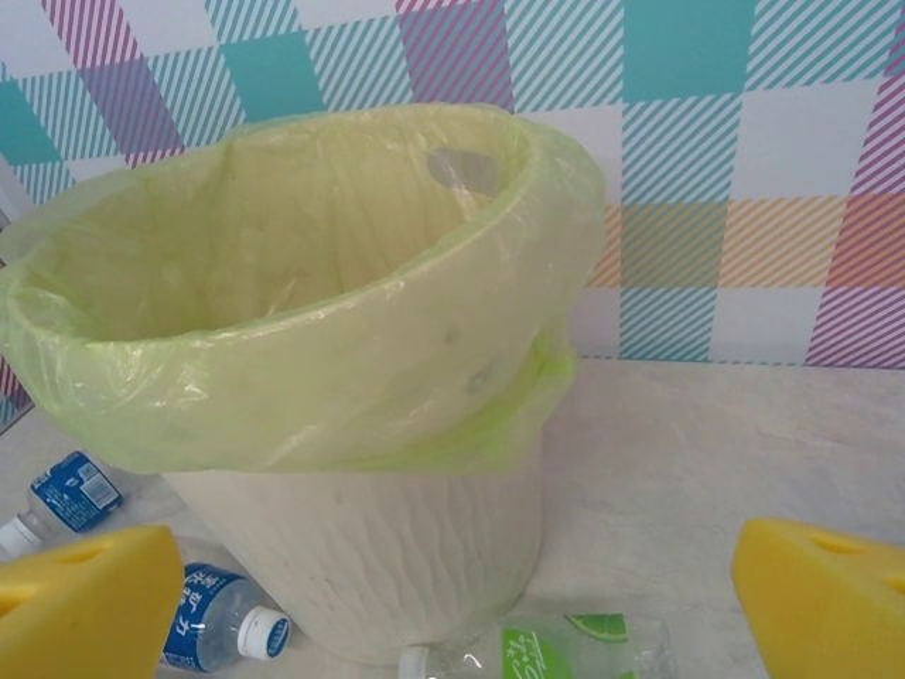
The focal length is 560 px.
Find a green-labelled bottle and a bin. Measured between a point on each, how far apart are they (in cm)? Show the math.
Green-labelled bottle: at (566, 651), depth ~ 31.2 cm
Bin: at (368, 552), depth ~ 27.4 cm
Gap across the image ~ 12.8 cm
Depth gap = 31.2 - 27.4 = 3.8 cm
Total distance = sqrt(gap across the image**2 + depth gap**2) = sqrt(12.8**2 + 3.8**2) = 13.4 cm
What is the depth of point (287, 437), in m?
0.20
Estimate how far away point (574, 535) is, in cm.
43.0
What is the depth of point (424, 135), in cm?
37.0
